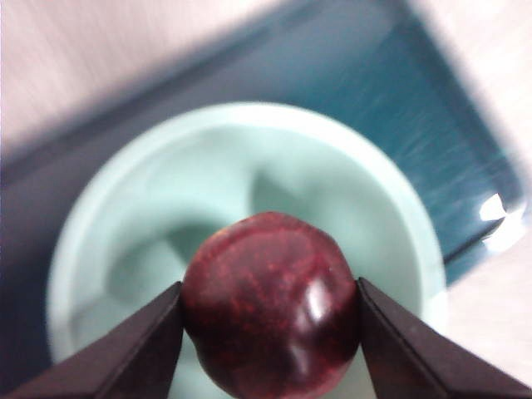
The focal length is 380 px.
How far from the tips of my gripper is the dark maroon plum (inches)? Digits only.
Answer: 0.8
